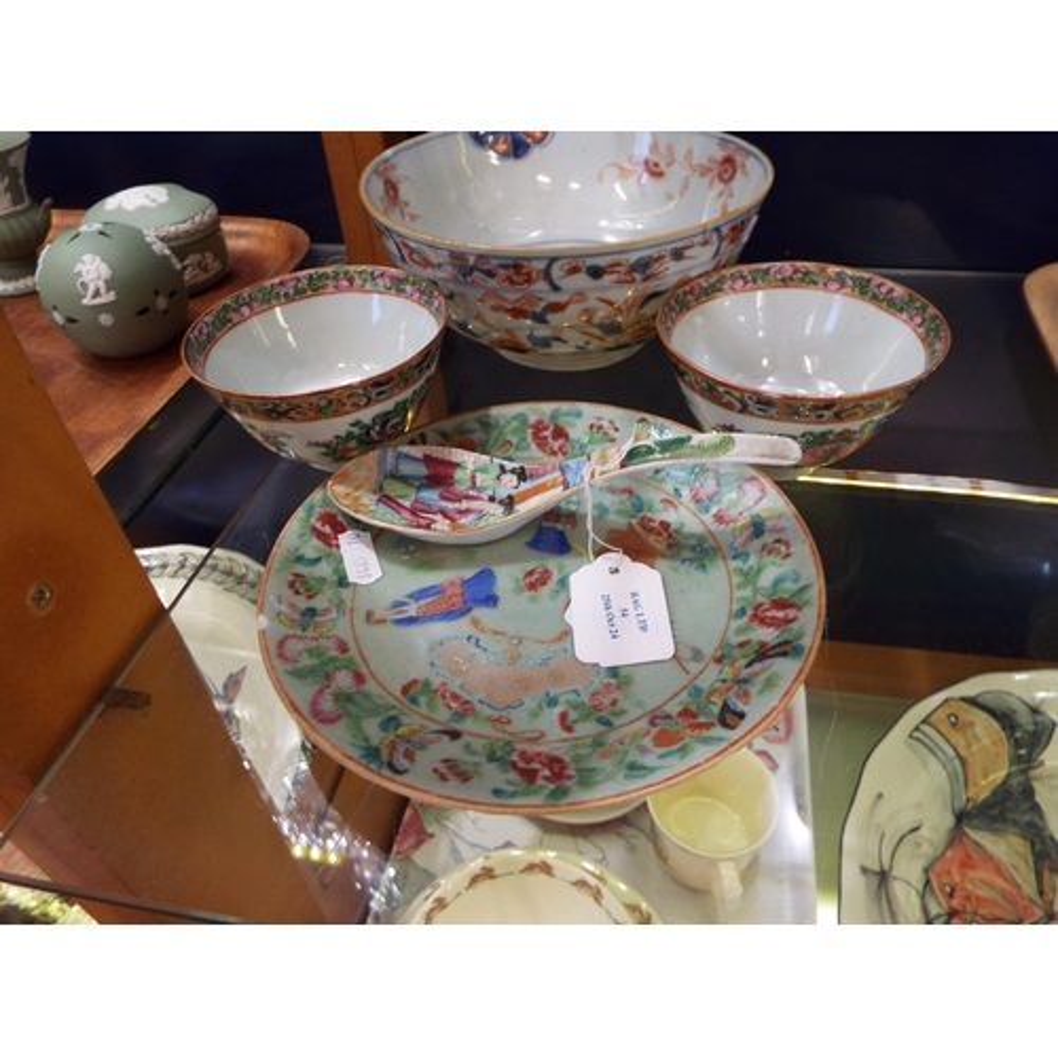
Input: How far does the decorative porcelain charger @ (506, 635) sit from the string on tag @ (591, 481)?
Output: About 9.2 centimetres.
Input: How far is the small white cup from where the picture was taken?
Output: About 61.4 centimetres.
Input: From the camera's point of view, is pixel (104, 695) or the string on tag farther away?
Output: The string on tag.
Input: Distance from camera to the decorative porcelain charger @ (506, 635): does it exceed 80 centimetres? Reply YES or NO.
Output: NO.
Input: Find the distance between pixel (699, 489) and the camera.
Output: About 62.7 centimetres.
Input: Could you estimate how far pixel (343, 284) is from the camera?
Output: About 68.5 centimetres.
